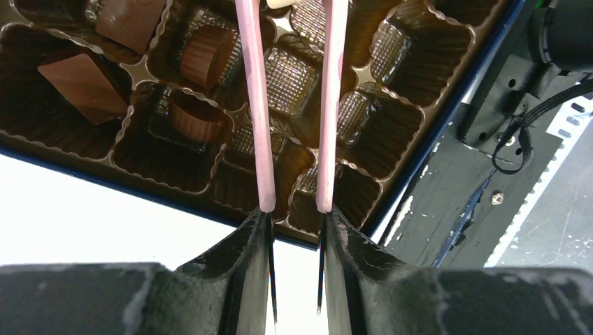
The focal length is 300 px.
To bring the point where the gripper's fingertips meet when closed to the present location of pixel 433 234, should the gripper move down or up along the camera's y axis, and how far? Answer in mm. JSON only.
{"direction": "down", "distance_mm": 38}

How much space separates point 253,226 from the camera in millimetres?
107

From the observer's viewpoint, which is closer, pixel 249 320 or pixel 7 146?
pixel 249 320

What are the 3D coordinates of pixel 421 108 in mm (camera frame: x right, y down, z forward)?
(61, -31, 153)

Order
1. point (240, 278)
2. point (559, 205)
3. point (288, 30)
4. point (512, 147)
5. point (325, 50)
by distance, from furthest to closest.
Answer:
point (559, 205) > point (512, 147) > point (288, 30) > point (325, 50) > point (240, 278)

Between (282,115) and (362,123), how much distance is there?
2.08 inches

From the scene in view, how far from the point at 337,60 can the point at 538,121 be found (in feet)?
0.683

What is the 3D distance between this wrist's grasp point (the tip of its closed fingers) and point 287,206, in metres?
0.009

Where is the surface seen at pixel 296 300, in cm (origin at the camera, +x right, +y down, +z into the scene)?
(-0.4, 10.9, 24.9)

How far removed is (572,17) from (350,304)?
0.222 m

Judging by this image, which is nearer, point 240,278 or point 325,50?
point 240,278

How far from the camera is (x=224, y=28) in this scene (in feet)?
0.510

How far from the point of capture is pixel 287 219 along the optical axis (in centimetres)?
15.6

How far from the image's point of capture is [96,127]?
145 millimetres

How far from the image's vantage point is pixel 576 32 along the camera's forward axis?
0.576 ft

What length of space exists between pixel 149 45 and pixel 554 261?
1.304ft

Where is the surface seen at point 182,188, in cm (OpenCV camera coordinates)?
(-5.5, 0.9, 13.8)

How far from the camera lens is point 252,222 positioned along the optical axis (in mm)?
112

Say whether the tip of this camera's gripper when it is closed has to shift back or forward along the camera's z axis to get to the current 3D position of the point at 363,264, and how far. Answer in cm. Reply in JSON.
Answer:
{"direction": "back", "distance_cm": 7.4}

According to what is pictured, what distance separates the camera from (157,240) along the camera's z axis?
7.87 inches

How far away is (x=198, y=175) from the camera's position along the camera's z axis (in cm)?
14.9

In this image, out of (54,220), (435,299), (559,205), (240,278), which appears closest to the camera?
(435,299)

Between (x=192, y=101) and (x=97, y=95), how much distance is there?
4.3 cm

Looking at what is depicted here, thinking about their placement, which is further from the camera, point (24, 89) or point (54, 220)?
point (54, 220)

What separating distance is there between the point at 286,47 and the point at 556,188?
0.273 meters

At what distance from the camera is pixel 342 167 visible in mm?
195

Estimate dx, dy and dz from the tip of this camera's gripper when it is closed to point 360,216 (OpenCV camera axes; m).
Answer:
(0.035, 0.008, 0.022)
